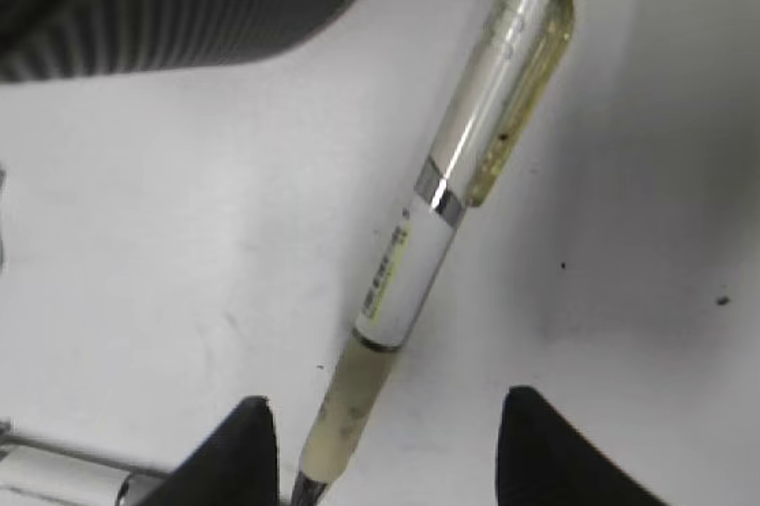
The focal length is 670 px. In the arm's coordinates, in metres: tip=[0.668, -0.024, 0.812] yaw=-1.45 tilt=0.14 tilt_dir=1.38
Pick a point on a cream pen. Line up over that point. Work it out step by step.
Cream pen: at (433, 259)
Going straight down, the gripper lands at: (405, 357)
Error right in the image ≈ 0.006 m
Error up in the image ≈ 0.023 m
Image right, in the arm's axes = (cos(yaw), sin(yaw)) = (cos(-1.45), sin(-1.45)) = (0.121, -0.993)
Image up, in the arm's axes = (-sin(yaw), cos(yaw)) = (0.993, 0.121)
Move = error right · image right + error up · image up = 0.006 · (0.121, -0.993) + 0.023 · (0.993, 0.121) = (0.024, -0.003) m
Target = tip + move = (0.668, -0.024) + (0.024, -0.003) = (0.692, -0.027) m
Length of the move = √(0.024² + (-0.003)²) = 0.024 m
Lined up already (within 0.02 m)? 0.024 ≥ 0.02, so no
